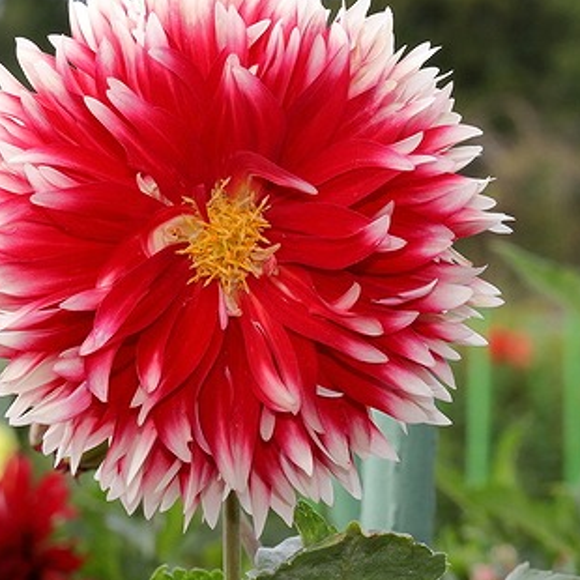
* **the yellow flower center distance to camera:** 0.80 metres
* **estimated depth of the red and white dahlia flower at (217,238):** 0.79 metres
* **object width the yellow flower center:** 0.03 metres
